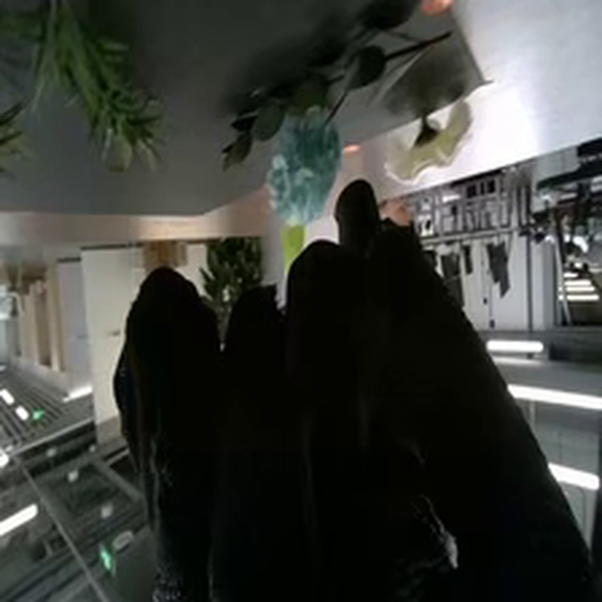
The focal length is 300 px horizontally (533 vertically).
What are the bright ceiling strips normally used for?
They are normally used to light up a room.
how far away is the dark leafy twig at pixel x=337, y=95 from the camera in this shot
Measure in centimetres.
12.7 cm.
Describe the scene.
The view is upside down, with a dark gripper in front of a grey surface holding a fluffy blue flower, a cream ruffled flower-like item and leafy greenery. Behind it is a large indoor space with pale partitions, a potted-looking plant and racks or equipment.
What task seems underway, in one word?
Grasping
